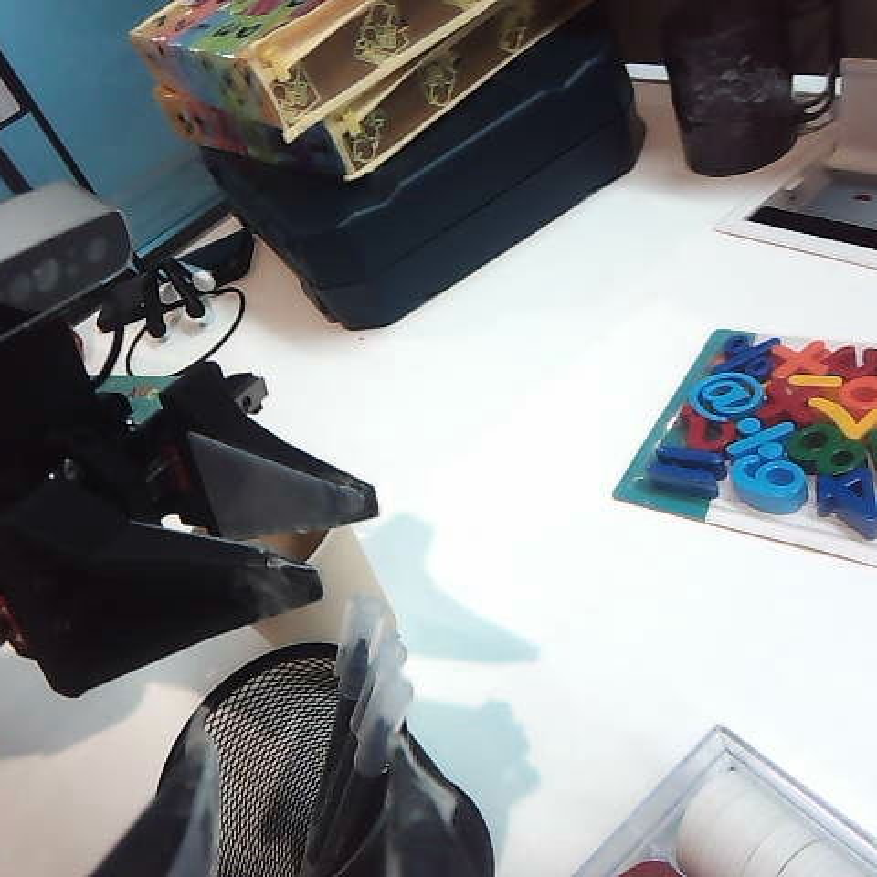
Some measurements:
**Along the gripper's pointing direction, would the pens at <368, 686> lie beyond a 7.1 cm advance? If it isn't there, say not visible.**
yes

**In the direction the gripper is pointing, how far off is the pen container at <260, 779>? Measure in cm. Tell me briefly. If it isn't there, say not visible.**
Roughly 13.4 cm.

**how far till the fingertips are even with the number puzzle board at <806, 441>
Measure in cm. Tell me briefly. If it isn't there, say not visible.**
About 26.4 cm, forward only.

